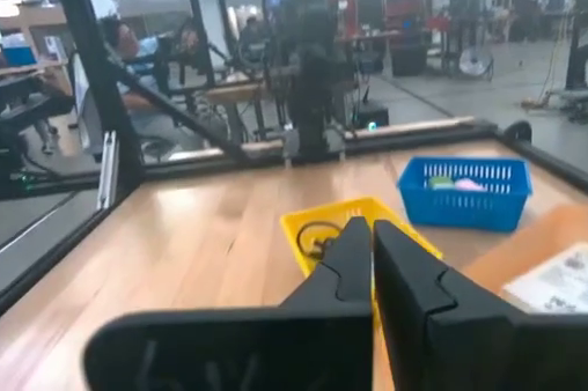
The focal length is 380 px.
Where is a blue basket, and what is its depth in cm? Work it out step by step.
Pixel: (489, 209)
Opposite edges: (400, 192), (528, 196)
Apparent span = √((528 - 400)² + (196 - 192)²) = 128 px
Real span ≈ 14.1 cm
Distance = focal length · real span / apparent span = 380 · 14.1 / 128 = 41.9 cm
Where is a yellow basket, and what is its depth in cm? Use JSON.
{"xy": [335, 213], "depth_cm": 43.2}
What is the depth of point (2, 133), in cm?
70.2
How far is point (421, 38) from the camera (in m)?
4.141
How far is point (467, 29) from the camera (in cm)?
414.1
